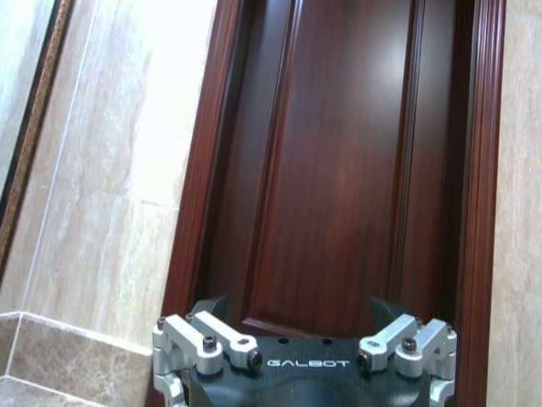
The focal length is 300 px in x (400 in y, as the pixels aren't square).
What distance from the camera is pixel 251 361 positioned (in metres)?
0.119

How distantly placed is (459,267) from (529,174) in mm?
244

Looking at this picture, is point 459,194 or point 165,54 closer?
point 459,194

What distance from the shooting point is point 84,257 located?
2.468 feet

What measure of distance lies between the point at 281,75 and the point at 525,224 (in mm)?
685

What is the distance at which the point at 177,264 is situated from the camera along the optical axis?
2.341 ft

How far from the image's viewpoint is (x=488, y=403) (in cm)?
62.3

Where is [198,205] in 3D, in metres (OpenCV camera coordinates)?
(-0.178, 0.003, 0.733)

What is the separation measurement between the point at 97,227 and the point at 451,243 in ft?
2.930

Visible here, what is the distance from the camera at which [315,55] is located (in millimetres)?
881

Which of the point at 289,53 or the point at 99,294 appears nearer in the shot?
the point at 99,294

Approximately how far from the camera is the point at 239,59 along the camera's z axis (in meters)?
0.844

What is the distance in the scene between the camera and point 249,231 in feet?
2.673

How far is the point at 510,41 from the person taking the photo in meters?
0.742

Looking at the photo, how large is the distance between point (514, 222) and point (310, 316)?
51.8 cm

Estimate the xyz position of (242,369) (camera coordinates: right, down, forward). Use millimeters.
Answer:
(-12, 51, 122)

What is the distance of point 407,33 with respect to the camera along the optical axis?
86.5 cm

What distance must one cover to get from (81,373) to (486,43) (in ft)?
3.796

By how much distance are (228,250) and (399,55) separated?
65.2 cm

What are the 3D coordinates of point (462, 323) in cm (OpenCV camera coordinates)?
(42.7, 20.1, 64.4)
